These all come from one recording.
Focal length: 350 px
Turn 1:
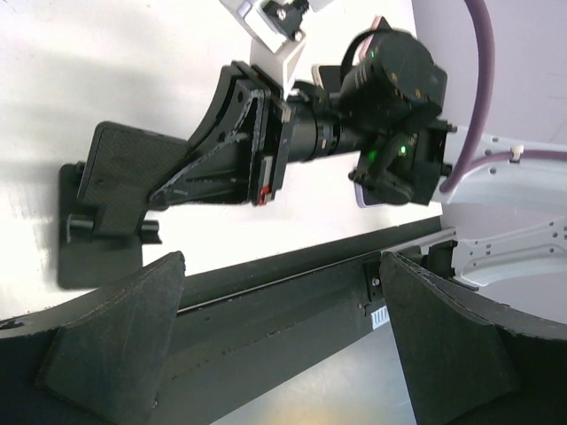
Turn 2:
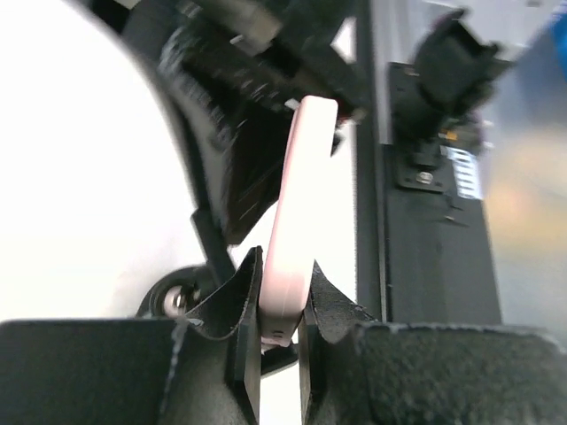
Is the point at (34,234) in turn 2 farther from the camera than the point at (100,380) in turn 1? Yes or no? Yes.
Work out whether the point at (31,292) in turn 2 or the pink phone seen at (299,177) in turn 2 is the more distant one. The point at (31,292) in turn 2.
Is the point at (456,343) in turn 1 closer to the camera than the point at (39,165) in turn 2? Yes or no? Yes.
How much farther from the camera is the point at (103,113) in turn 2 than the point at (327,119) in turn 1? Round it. 4 inches.
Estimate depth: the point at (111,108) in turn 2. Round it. About 15 inches.
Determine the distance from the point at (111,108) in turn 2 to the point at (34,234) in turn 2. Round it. About 6 inches.
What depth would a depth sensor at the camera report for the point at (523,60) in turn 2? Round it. About 20 inches.
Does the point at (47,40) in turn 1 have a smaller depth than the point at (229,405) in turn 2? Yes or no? No.
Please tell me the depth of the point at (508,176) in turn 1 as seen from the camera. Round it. About 12 inches.
